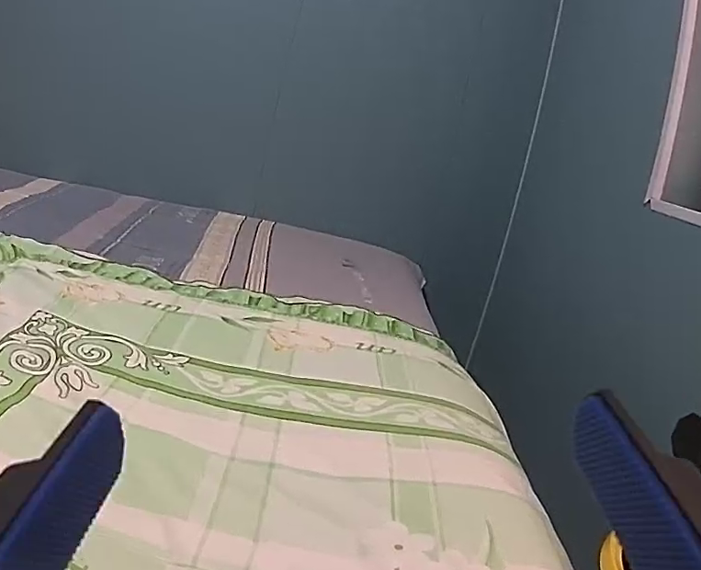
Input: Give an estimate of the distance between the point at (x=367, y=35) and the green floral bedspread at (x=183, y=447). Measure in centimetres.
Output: The distance of the point at (x=367, y=35) from the green floral bedspread at (x=183, y=447) is about 153.4 centimetres.
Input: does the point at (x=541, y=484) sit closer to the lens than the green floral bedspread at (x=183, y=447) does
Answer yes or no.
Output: no
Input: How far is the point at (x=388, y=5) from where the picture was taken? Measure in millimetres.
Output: The z-distance from the camera to the point at (x=388, y=5) is 1692 millimetres.
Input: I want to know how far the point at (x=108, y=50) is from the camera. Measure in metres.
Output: The depth of the point at (x=108, y=50) is 1.699 metres.
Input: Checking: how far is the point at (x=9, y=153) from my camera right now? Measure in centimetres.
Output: The estimated depth of the point at (x=9, y=153) from the camera is 178.5 centimetres.
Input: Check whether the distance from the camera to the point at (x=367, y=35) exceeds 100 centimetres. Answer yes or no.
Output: yes
